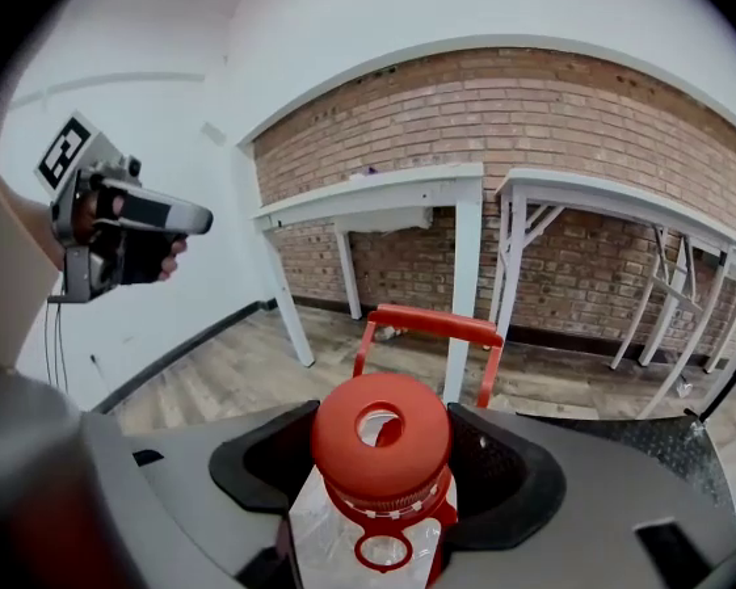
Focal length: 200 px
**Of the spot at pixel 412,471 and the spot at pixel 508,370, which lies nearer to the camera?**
spot at pixel 412,471

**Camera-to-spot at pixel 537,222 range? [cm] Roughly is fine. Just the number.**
67

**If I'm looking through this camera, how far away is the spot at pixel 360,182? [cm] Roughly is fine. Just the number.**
42

